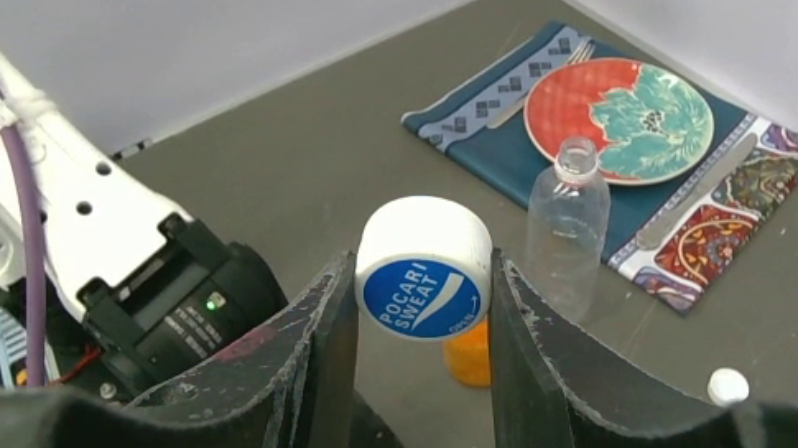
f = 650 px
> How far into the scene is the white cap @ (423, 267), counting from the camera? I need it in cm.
The camera is 12.8 cm from the white cap @ (423, 267).
